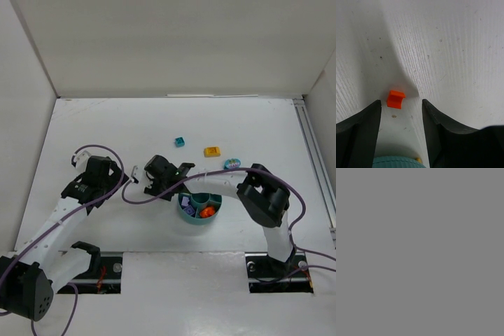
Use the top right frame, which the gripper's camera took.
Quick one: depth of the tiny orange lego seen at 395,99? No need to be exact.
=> Roughly 6 in.
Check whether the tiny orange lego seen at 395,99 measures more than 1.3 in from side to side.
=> nope
